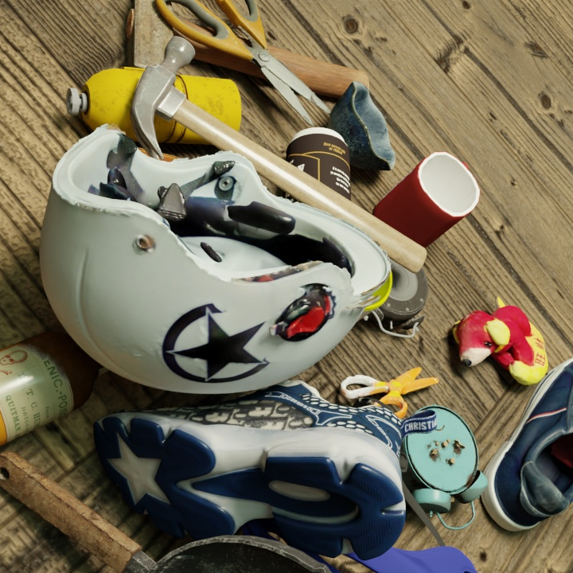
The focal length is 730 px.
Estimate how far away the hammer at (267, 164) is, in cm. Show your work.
Edges: (164, 50), (418, 272)
Physical span parallel to the image plane ≈ 33.3 cm
Apparent span = √((418 − 164)² + (272 − 50)²) = 337 px
Distance = focal length × physical span ÷ apparent span = 730 × 33.3 ÷ 337 = 72.1 cm
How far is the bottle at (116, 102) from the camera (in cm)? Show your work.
Edges: (68, 95), (242, 117)
Physical span parallel to the image plane ≈ 17.7 cm
Apparent span = √((242 − 68)² + (117 − 95)²) = 175 px
Distance = focal length × physical span ÷ apparent span = 730 × 17.7 ÷ 175 = 73.8 cm
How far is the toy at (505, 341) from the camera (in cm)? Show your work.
Edges: (454, 339), (544, 340)
Physical span parallel to the image plane ≈ 10.5 cm
Apparent span = √((544 − 454)² + (340 − 339)²) = 90 px
Distance = focal length × physical span ÷ apparent span = 730 × 10.5 ÷ 90 = 85.2 cm
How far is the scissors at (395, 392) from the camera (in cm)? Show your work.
Edges: (340, 392), (438, 380)
Physical span parallel to the image plane ≈ 10.3 cm
Apparent span = √((438 − 340)² + (392 − 380)²) = 99 px
Distance = focal length × physical span ÷ apparent span = 730 × 10.3 ÷ 99 = 75.9 cm
